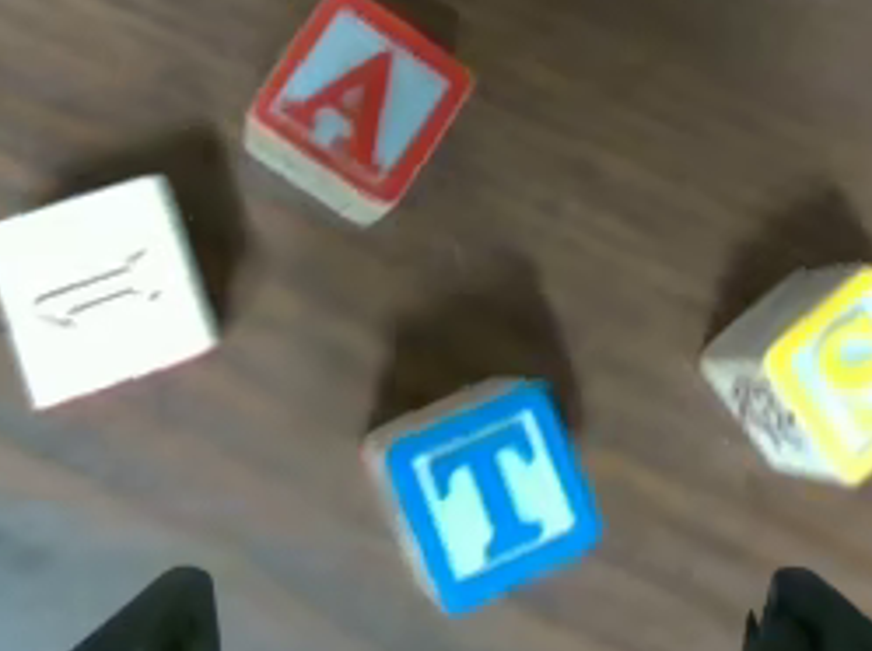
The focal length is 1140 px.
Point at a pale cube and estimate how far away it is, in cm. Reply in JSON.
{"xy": [99, 292], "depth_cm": 17.9}
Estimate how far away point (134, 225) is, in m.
0.181
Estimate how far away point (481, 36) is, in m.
0.230
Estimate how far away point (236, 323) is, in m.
0.214
